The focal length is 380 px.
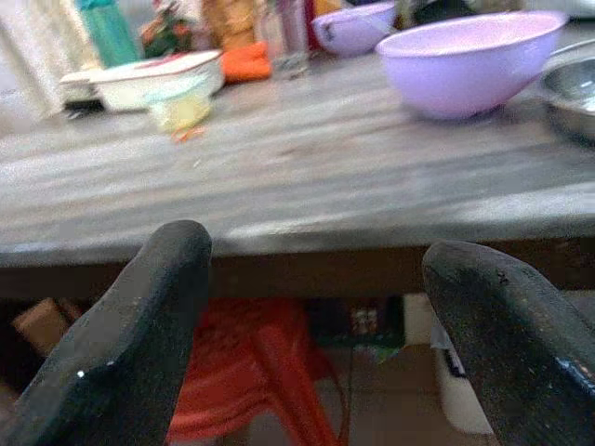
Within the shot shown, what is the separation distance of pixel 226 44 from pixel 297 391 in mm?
575

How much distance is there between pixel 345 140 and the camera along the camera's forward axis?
31.3 cm

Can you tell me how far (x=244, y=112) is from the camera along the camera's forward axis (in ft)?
1.430

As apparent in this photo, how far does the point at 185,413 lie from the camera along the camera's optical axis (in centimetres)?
43.7

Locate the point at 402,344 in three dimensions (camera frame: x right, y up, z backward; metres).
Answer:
(0.240, -0.288, -0.898)

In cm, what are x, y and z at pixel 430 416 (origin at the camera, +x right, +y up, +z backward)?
(26.9, -40.2, -78.3)

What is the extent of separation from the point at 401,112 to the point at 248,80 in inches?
11.68

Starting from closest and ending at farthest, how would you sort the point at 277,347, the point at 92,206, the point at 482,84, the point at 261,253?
the point at 261,253, the point at 482,84, the point at 92,206, the point at 277,347

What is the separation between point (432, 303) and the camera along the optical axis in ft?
0.332

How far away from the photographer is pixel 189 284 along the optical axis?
8.2cm

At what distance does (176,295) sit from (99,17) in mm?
684

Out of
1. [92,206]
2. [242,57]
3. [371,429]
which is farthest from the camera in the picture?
[371,429]

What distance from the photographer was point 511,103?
0.304 metres

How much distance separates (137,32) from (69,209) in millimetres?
459

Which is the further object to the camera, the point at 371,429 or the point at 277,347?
the point at 371,429

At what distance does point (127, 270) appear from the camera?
2.93 inches

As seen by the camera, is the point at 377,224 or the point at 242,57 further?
the point at 242,57

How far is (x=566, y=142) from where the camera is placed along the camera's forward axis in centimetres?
24.2

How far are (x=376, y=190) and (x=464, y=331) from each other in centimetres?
16.1

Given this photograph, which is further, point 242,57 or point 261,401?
point 242,57

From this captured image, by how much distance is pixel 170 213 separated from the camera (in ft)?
0.871

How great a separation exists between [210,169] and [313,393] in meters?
0.358

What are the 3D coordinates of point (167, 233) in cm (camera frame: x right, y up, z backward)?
(-3.1, -0.3, -9.0)
